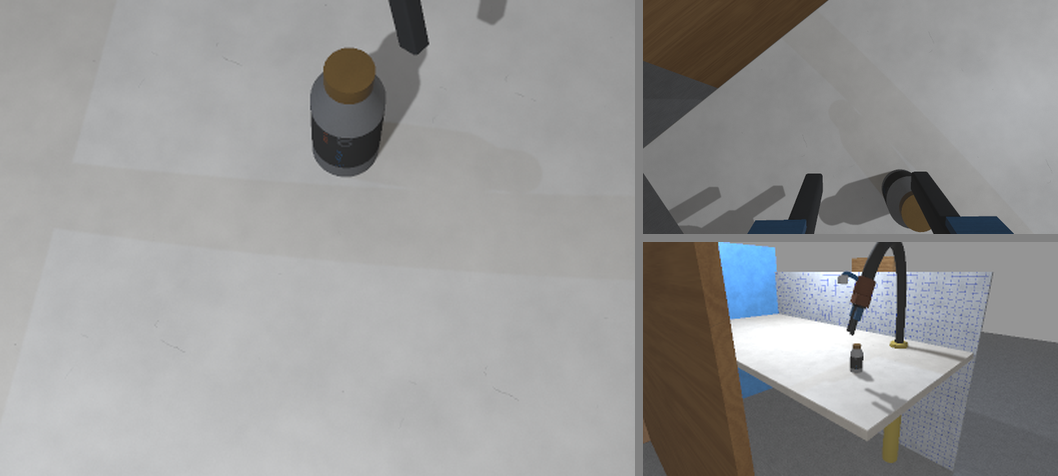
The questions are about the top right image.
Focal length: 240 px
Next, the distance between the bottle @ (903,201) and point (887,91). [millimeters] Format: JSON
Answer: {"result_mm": 147}
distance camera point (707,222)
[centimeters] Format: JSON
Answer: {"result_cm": 29.7}
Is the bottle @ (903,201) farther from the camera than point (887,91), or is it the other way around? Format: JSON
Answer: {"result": "point (887,91)"}
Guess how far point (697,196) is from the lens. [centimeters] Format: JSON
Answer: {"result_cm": 30.1}
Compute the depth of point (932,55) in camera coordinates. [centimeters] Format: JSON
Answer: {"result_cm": 30.4}
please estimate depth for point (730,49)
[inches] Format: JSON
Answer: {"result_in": 26.3}
